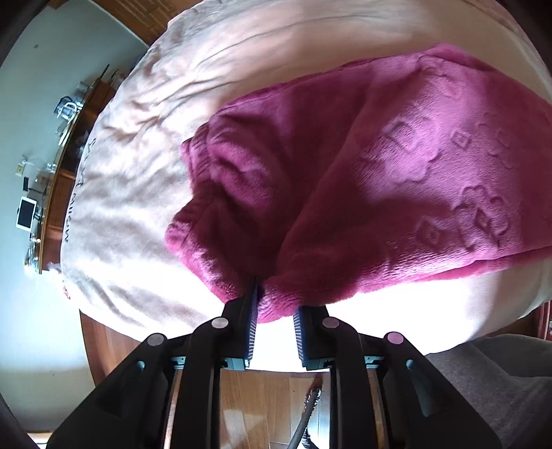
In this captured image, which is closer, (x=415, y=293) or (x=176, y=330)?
(x=415, y=293)

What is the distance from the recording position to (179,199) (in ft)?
0.932

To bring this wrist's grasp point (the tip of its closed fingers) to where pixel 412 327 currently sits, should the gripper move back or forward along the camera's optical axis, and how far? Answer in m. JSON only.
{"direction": "forward", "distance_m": 0.033}

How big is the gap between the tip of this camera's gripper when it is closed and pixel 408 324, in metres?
0.155

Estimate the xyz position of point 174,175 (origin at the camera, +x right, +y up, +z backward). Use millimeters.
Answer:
(-156, 80, -302)

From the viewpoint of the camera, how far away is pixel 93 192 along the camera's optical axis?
385 millimetres

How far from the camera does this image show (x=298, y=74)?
0.244 metres

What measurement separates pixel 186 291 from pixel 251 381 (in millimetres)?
778

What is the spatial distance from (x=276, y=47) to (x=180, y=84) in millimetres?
222

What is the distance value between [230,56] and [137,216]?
341 mm

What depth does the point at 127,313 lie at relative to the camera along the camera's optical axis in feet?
0.973

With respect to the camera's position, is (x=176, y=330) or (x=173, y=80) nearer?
(x=176, y=330)

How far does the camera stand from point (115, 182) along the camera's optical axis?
1.209 feet

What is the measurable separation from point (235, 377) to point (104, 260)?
0.787 meters

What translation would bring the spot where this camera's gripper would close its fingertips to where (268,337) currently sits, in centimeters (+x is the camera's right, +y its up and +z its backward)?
(-0.5, -9.2, -8.8)

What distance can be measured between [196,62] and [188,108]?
0.148 meters

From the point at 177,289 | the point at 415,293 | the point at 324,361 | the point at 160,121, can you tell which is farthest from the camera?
the point at 160,121

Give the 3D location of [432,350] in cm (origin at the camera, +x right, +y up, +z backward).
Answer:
(19.5, -15.1, -16.9)

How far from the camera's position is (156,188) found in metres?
0.312

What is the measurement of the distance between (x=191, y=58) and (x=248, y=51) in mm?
156

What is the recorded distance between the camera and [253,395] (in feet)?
2.411

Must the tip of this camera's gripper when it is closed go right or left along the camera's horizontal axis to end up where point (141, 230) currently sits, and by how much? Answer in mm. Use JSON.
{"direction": "left", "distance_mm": 221}

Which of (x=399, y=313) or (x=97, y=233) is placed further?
(x=97, y=233)

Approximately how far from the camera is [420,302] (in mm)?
159

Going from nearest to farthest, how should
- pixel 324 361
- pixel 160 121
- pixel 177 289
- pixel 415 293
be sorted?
pixel 324 361 → pixel 415 293 → pixel 177 289 → pixel 160 121

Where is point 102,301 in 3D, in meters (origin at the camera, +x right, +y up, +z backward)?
(-0.360, -0.158, -0.318)

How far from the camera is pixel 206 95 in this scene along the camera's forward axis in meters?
0.300
